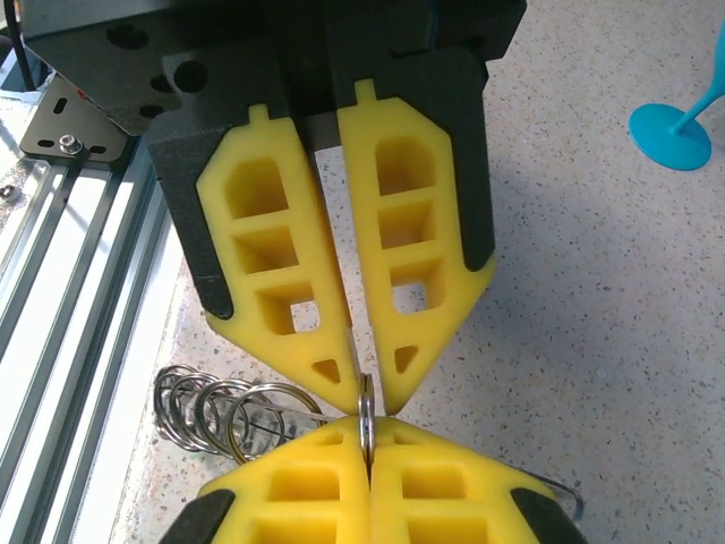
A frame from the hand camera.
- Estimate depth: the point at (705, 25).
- Approx. 47.1 cm
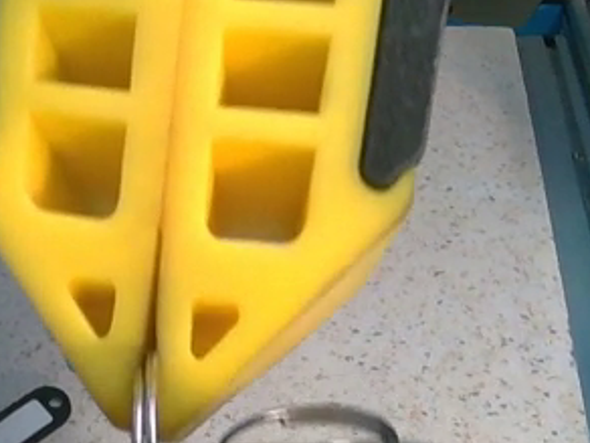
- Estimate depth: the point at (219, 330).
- Approx. 8.2 cm
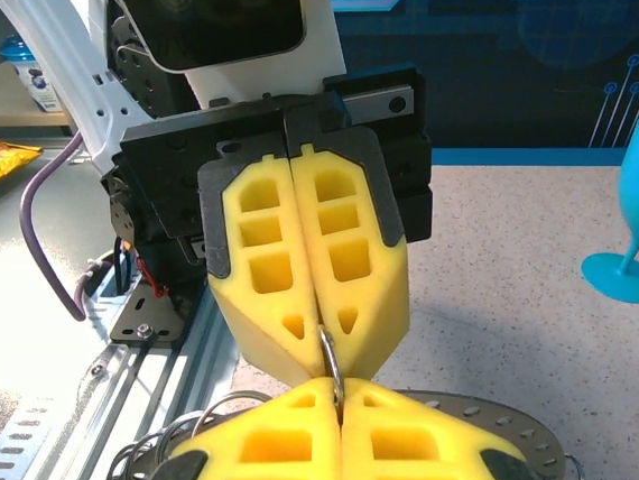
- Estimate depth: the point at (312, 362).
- Approx. 9.6 cm
